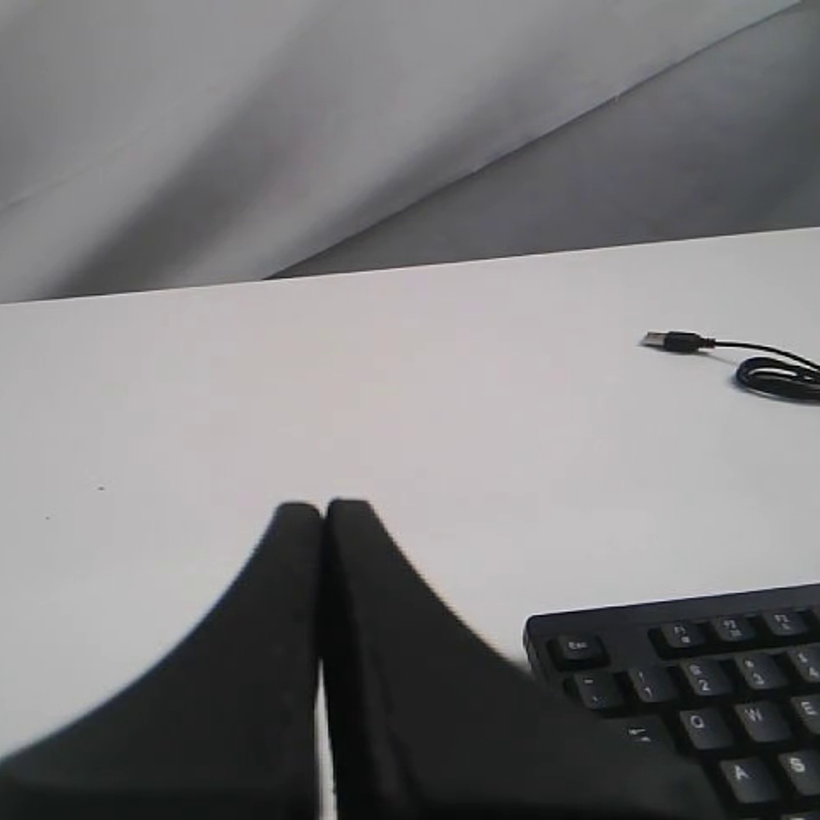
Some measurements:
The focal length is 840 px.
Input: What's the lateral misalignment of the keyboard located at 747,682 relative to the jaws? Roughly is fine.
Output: Right by 0.16 m
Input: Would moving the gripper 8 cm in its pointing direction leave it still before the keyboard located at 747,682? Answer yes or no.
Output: Yes
